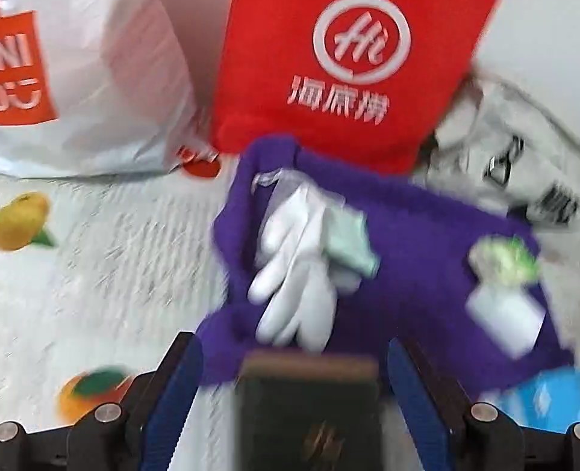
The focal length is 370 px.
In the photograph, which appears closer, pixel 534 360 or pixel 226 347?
pixel 226 347

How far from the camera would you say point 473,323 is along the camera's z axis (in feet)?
1.030

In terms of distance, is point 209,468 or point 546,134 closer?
point 209,468

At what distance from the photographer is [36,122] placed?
0.218m

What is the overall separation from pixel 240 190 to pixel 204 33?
21.0 cm

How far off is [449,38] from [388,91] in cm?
8.0

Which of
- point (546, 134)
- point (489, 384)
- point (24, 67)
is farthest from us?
point (546, 134)

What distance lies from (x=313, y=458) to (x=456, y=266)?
0.269 metres

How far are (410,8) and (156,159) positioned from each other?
257mm

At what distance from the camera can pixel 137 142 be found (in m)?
0.287

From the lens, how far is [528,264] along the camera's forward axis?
1.022ft

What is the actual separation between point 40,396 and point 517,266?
15.89 inches

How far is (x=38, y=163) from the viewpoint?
265 mm

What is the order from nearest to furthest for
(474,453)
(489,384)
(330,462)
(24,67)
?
(474,453), (330,462), (24,67), (489,384)

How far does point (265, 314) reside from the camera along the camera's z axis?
23.3 centimetres

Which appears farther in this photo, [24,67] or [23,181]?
[23,181]

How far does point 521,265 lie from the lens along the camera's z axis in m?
0.305

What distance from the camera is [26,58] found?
6.91 inches

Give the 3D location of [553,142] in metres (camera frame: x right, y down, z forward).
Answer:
(0.309, -0.113, 0.347)

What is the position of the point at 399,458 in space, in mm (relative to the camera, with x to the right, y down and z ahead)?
(78, 159, 223)

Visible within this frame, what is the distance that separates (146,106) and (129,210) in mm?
89

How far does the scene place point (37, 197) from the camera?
10.83 inches

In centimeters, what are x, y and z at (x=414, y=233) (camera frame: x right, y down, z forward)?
(12.8, -0.3, 36.9)
